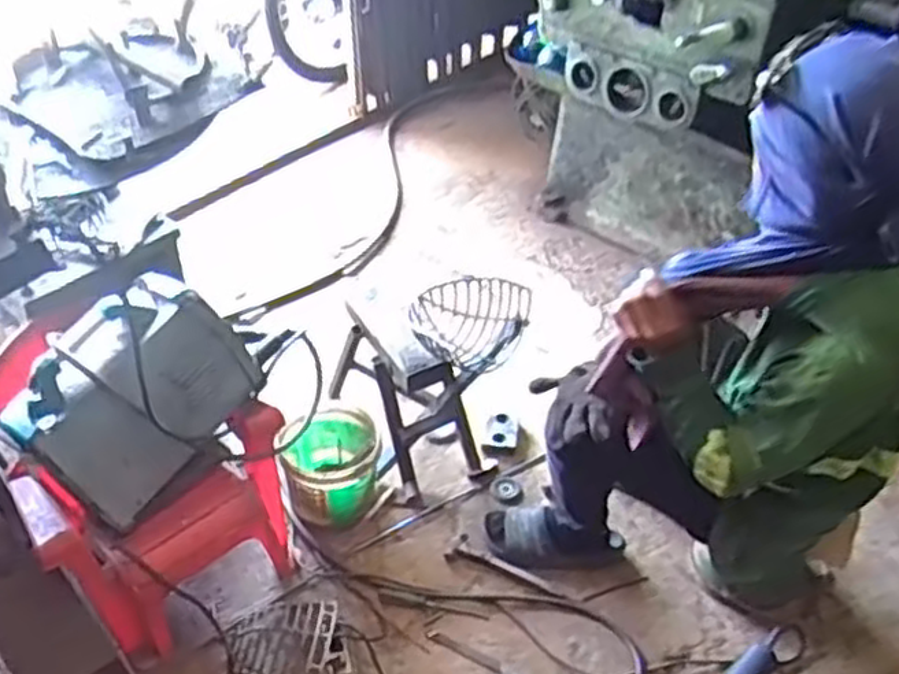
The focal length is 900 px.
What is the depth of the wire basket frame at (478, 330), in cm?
170.1
